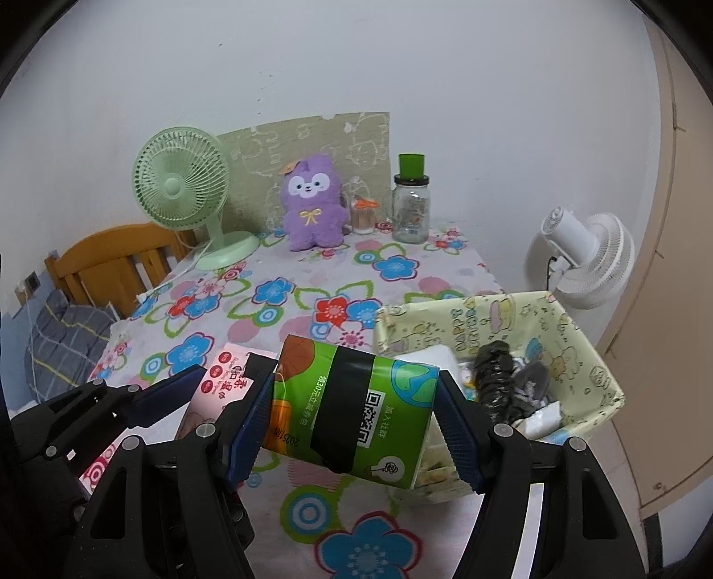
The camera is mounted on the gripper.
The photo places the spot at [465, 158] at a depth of 574 mm.
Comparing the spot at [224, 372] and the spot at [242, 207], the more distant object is the spot at [242, 207].
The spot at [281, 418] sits 103 mm from the camera.
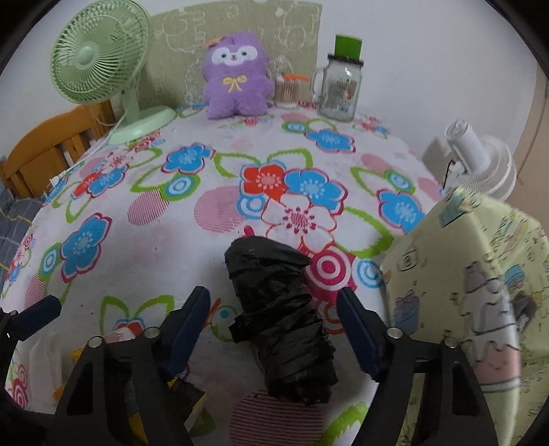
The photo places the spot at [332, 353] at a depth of 97 mm.
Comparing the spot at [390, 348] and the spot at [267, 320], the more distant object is the spot at [267, 320].
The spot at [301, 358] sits 92 mm from the camera.
